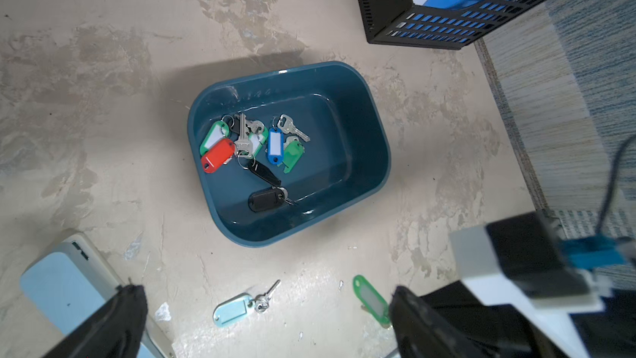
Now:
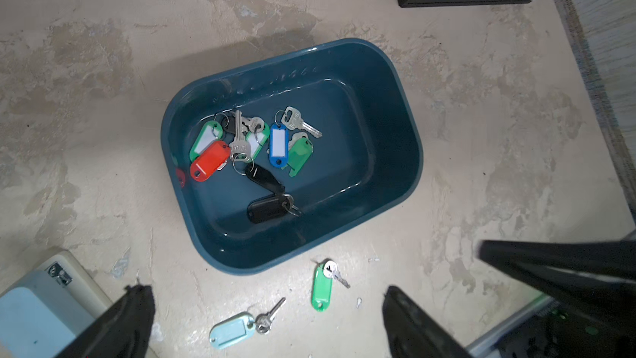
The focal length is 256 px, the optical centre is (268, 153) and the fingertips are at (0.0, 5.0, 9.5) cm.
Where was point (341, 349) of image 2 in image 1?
[327, 327]
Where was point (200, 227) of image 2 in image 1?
[214, 208]
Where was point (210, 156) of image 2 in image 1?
[218, 151]
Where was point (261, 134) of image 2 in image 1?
[261, 135]
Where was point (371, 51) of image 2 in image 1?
[352, 73]
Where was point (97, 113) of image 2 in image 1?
[117, 107]
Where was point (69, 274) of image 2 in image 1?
[86, 253]
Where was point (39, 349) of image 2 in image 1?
[71, 311]
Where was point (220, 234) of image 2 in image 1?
[226, 220]
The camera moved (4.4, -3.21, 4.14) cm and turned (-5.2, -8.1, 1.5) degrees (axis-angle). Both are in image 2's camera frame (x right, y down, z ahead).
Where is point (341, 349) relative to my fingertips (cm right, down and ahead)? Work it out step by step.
In image 1: (327, 327)
Lens distortion: small
Without the rotation = (327, 327) rotated by (5.2, 8.1, -1.5) degrees = (366, 300)
Parallax in y = 300 - 349 = -49 px
Pixels from centre = 300 - 153 = 147 px
Depth = (focal length * move down - pixels from centre * move ahead) / parallax = (256 * (-3.21) - 147 * 4.14) / (-49) = (-821.76 - 608.58) / (-49) = -1430.34 / (-49) = 29.2 cm
Right of the camera ~ 8.4 cm
Down from the camera ~ 21.0 cm
From the fingertips = (right, down, depth) - fingertips = (8.4, 21.0, 29.2) - (0.0, 5.0, 9.5) = (8.4, 16.0, 19.7) cm
Would the fingertips close on that exact spot? no
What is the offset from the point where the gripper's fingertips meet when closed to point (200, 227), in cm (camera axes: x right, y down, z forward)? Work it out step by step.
In image 1: (214, 208)
Lens distortion: small
Without the rotation = (214, 208) rotated by (5.2, 8.1, -1.5) degrees = (253, 184)
Parallax in x = 253 - 200 = 53 px
Pixels from centre = 253 - 268 = -15 px
Depth = (focal length * move right - pixels from centre * move ahead) / parallax = (256 * 4.4 - (-15) * 4.14) / 53 = (1126.4 - (-62.1)) / 53 = 1188.5 / 53 = 22.4 cm
Right of the camera ~ -6.0 cm
Down from the camera ~ 6.1 cm
From the fingertips = (right, down, depth) - fingertips = (-6.0, 6.1, 22.4) - (0.0, 5.0, 9.5) = (-6.0, 1.1, 12.9) cm
Would the fingertips close on that exact spot? no
